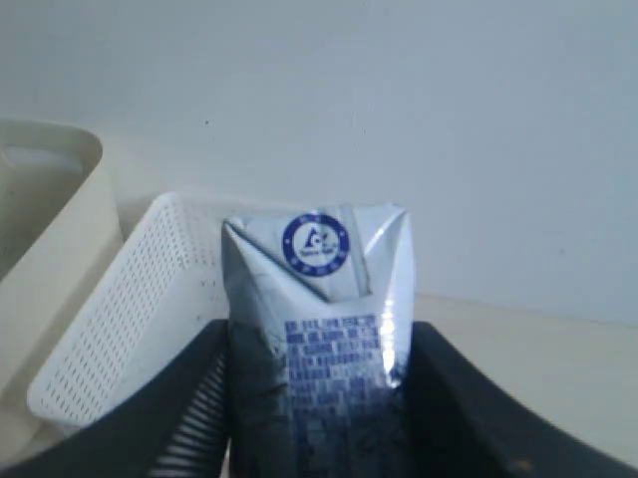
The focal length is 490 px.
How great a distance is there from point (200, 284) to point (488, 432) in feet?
1.416

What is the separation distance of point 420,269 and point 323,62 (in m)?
0.215

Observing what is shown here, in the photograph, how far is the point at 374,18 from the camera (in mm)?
313

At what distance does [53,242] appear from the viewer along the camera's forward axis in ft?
1.110

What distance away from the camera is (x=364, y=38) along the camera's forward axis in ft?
1.061

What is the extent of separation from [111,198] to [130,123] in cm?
6.5

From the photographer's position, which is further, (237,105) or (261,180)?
(261,180)

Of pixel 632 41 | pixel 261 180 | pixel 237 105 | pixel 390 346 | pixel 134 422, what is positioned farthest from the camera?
pixel 261 180

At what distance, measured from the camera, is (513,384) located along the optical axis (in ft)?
1.344

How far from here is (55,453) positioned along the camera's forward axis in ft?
0.203

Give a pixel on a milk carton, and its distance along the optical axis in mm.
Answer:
(319, 300), 93 mm

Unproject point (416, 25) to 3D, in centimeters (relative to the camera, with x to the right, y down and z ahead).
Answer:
(6.3, -12.2, 31.1)

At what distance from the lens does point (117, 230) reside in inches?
17.13

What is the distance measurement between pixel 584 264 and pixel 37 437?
452mm

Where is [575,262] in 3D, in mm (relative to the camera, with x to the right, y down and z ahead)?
(218, 36, 418)

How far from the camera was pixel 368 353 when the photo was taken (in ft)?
0.297

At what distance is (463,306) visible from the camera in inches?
18.43

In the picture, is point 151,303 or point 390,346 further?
point 151,303
